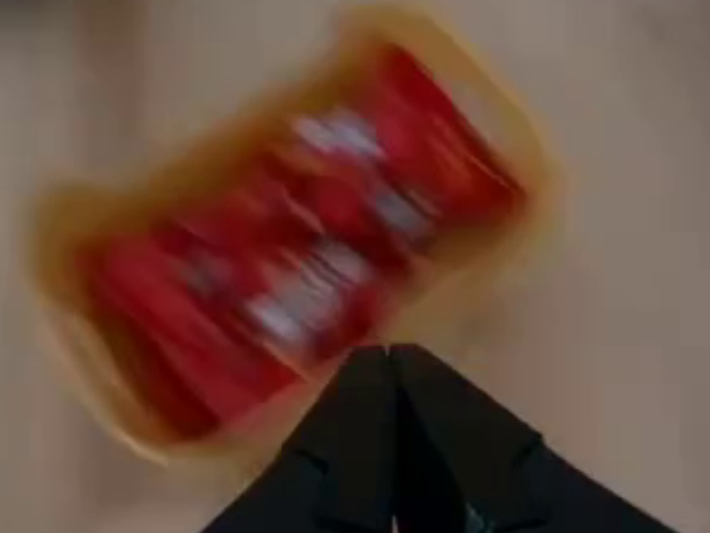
<question>Depth reading at the spot at <666, 275>, in centimetres?</question>
<answer>28.2 centimeters</answer>
<question>Need depth of the spot at <708, 81> from the camera. (Unit: centimetres)</question>
<answer>31.0 centimeters</answer>
<question>I'm wondering how far the spot at <708, 81> is from the spot at <694, 257>. (Unit: centimetres)</question>
<answer>7.6 centimeters</answer>
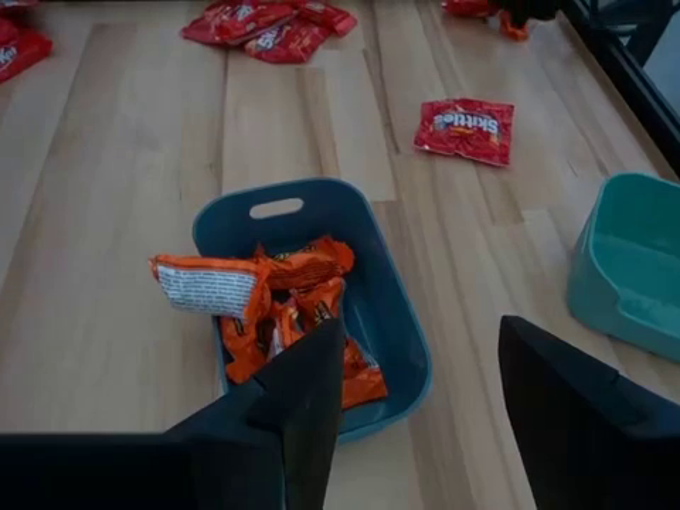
<question>Depth reading at the spot at <191, 102>, in centimetres?</question>
<answer>42.1 centimeters</answer>
<question>Need depth of the spot at <216, 95> from the camera. (Unit: centimetres)</question>
<answer>42.7 centimeters</answer>
<question>I'm wondering how far the spot at <434, 261> is from the spot at <109, 267>. (Unit: centimetres)</question>
<answer>22.3 centimeters</answer>
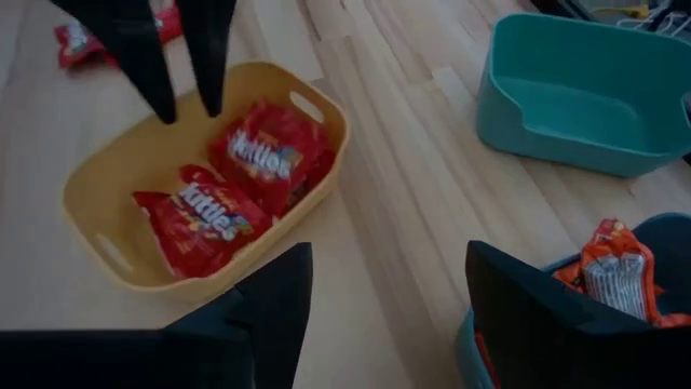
<question>Depth reading at the spot at <461, 91>, in centimetres?</question>
<answer>31.4 centimeters</answer>
<question>Need depth of the spot at <278, 330> from the camera. (Unit: centimetres)</question>
<answer>7.4 centimeters</answer>
<question>I'm wondering how far the spot at <393, 135> is from the spot at <216, 147>. (Unit: centimetres)</question>
<answer>13.7 centimeters</answer>
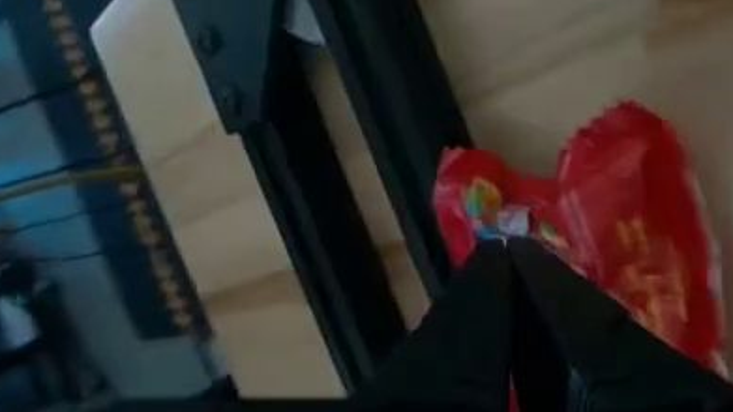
<question>Depth reading at the spot at <184, 167>, in centimetres?</question>
<answer>27.9 centimeters</answer>
<question>Need depth of the spot at <546, 302> from the camera. (Unit: centimetres)</question>
<answer>7.7 centimeters</answer>
<question>I'm wondering how far the spot at <462, 197> is from the spot at <448, 259>. (Unit: centimetres)</question>
<answer>2.7 centimeters</answer>
